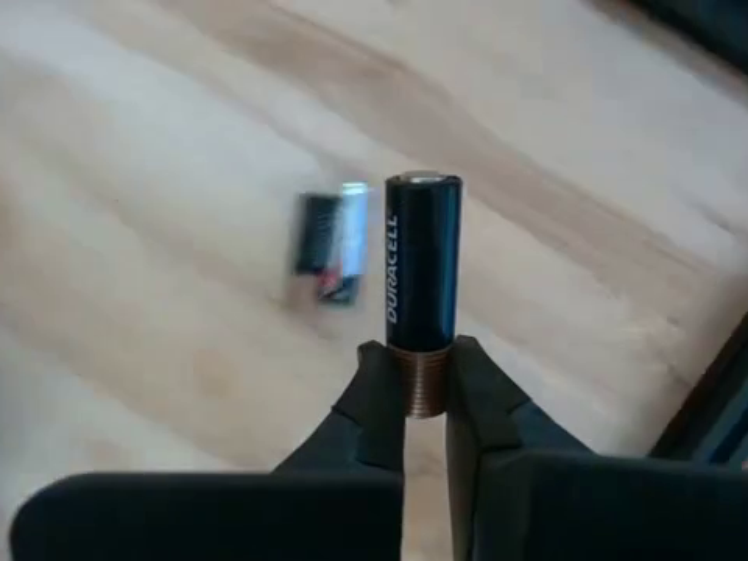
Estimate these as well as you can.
A gripper starting at the camera moves straight at a fixed speed. Which of the dark battery at [424, 248] or the silvery battery at [352, 237] takes more time to reach?
Answer:
the silvery battery
If the silvery battery at [352, 237] were put where the dark battery at [424, 248] is and the dark battery at [424, 248] where the silvery battery at [352, 237] is, would the dark battery at [424, 248] be moving away from the camera?
Answer:
yes
